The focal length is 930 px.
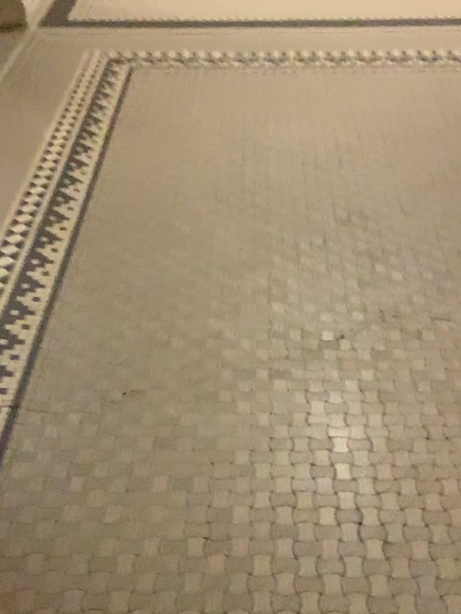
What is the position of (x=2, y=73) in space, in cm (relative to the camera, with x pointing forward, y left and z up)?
(376, 92, 94)

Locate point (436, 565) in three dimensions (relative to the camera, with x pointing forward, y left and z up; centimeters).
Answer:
(158, -35, -44)

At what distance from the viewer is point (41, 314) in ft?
7.43

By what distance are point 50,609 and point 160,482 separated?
34 cm

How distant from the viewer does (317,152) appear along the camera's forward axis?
3059 millimetres

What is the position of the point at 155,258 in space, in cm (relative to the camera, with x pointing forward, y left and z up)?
(249, 20, 13)

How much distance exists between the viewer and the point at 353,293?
7.65 feet

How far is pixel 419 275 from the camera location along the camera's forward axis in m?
2.40

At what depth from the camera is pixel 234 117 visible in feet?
10.9

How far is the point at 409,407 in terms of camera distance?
1.94 m

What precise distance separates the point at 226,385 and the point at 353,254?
66 centimetres

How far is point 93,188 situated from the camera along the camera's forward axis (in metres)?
2.85

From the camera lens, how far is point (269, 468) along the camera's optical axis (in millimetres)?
1797

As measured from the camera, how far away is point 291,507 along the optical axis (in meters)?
1.70
